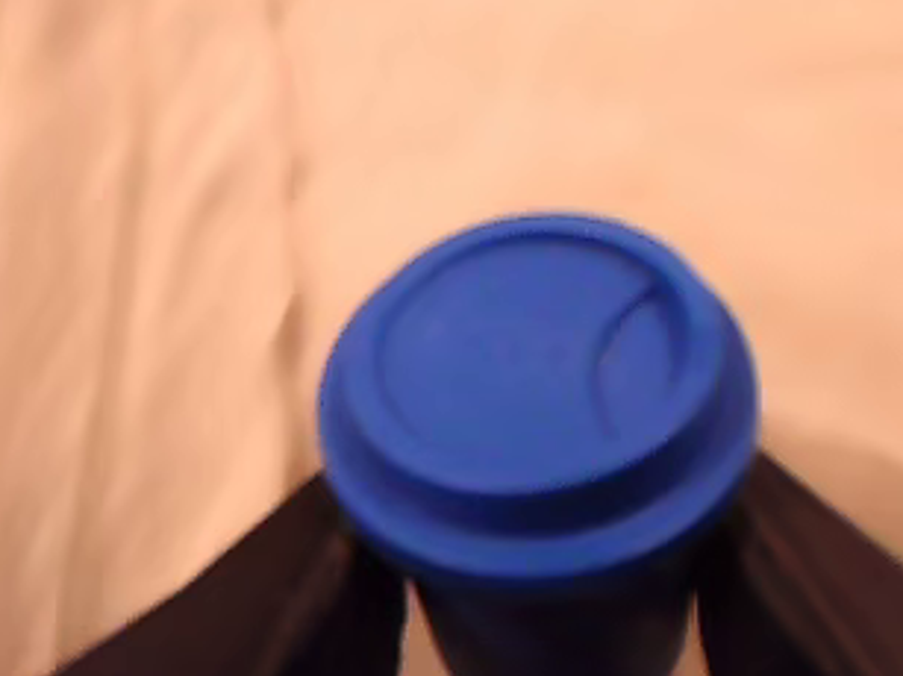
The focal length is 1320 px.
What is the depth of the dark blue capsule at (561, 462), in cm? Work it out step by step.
Real size ≈ 3.2 cm
Edge pixels: (401, 569), (747, 340)
Size in pixels = √((747 − 401)² + (569 − 340)²) = 415 px
Distance = focal length × real size ÷ size in pixels = 1320 × 3.2 ÷ 415 = 10.2 cm
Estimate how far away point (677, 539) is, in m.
0.094
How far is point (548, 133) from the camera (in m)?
0.201
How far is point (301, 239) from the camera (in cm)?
18.4
